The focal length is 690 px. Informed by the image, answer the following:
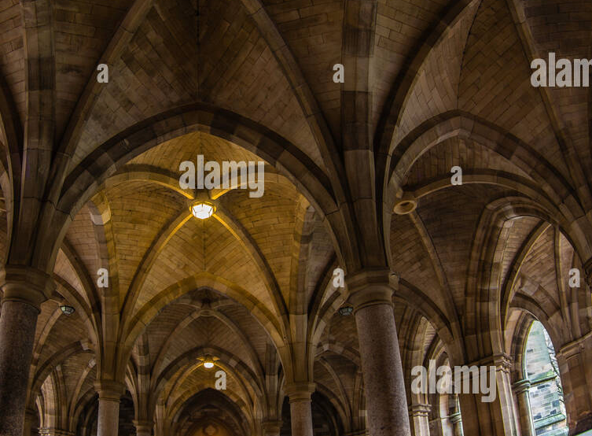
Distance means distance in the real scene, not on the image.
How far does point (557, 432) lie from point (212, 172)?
48.2 feet

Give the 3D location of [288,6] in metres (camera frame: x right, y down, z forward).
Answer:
(-0.17, -4.17, 13.64)

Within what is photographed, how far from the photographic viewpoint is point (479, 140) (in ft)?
51.0

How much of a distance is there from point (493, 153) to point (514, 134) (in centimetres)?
134

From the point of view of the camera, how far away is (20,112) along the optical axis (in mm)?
12828

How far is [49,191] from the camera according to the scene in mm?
12403

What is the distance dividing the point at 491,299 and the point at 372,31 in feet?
33.2

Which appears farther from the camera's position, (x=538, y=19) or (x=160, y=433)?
(x=160, y=433)

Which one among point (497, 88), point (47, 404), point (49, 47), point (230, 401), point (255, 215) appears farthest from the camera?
point (230, 401)

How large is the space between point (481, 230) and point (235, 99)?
8.79m

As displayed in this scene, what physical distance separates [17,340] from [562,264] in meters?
17.1

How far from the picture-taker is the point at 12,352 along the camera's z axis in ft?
35.4

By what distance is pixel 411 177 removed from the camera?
725 inches

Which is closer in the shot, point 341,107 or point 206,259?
point 341,107

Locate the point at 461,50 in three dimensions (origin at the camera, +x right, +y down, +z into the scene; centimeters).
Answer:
(347, -353, 1499)

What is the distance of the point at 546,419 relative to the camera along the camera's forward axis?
25.0m

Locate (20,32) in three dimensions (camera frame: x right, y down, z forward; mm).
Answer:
(-5231, -3531, 12624)

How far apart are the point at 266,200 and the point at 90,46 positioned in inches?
305

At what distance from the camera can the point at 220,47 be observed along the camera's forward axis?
14.8 meters

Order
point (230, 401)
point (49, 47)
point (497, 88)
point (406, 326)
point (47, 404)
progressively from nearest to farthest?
point (49, 47) → point (497, 88) → point (406, 326) → point (47, 404) → point (230, 401)

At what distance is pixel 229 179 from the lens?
713 inches

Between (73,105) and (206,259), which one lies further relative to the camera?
(206,259)

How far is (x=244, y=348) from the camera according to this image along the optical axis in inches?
1122
